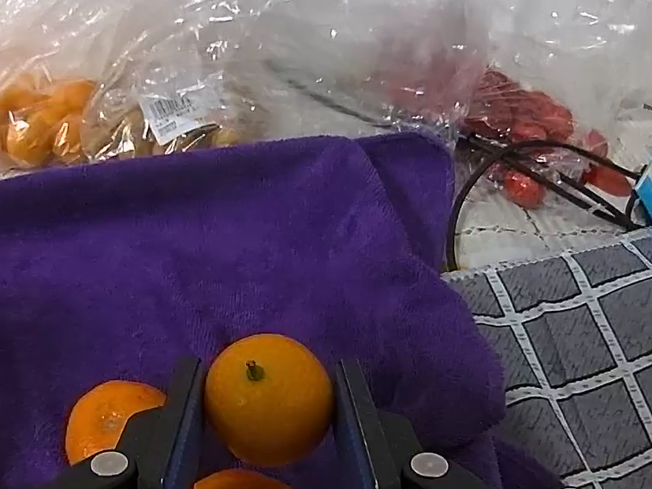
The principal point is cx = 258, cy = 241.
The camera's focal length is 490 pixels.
Question: Where in 3D space is the tangerine, relative to the camera? Use the camera axes x right, y down, z forward and give the answer in inches.
Answer: (0.0, 1.2, 3.9)

